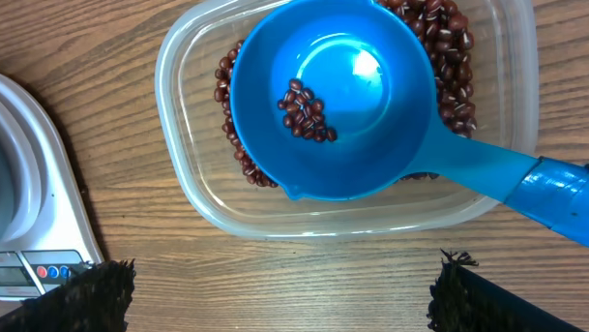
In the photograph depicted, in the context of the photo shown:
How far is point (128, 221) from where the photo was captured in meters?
0.269

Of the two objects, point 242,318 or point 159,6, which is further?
point 242,318

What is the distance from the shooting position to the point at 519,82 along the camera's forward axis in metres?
0.117

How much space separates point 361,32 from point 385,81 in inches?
1.05

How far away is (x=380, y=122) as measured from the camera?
0.529 ft

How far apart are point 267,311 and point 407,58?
0.224 m

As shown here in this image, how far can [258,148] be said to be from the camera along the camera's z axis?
0.156m

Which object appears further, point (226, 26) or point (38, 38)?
point (38, 38)

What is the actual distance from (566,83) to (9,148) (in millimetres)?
359

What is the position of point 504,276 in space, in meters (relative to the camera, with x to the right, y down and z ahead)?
(0.139, 0.073, 0.211)

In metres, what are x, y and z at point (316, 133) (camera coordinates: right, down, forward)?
(0.012, -0.019, 0.177)

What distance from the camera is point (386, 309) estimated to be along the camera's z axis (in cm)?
23.6

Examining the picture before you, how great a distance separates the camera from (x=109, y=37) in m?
0.225

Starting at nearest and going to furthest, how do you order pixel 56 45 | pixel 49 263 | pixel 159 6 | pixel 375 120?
pixel 375 120
pixel 159 6
pixel 56 45
pixel 49 263

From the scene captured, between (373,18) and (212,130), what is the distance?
142 mm

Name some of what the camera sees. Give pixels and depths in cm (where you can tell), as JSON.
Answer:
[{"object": "scale", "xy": [38, 213], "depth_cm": 24.9}, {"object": "blue scoop", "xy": [338, 97], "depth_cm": 17.0}, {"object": "clear tub", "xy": [202, 199]}]

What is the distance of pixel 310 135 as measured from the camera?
7.00 inches

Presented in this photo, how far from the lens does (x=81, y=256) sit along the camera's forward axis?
26.4 cm
